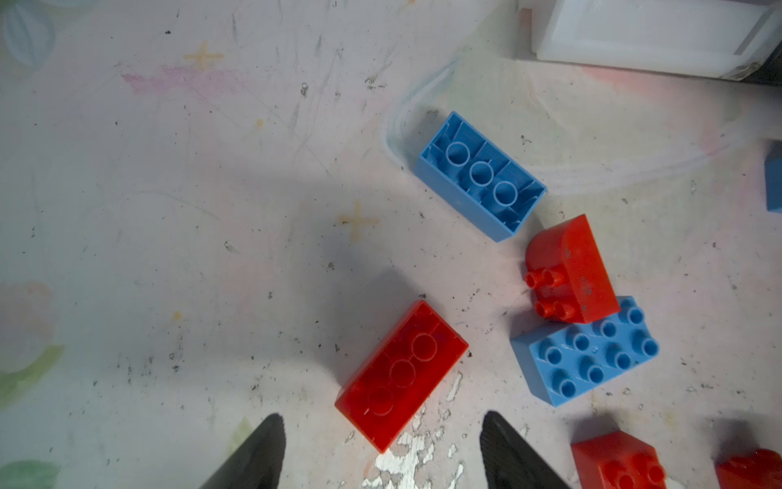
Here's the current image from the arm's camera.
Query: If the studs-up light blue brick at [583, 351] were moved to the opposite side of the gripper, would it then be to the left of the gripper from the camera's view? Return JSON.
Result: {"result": "yes"}
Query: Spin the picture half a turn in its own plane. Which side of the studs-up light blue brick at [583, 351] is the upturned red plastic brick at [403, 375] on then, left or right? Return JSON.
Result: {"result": "right"}
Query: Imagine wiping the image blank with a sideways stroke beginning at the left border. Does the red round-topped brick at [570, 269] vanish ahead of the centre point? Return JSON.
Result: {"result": "no"}
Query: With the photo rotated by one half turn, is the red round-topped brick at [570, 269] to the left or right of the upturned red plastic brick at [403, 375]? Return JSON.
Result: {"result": "left"}
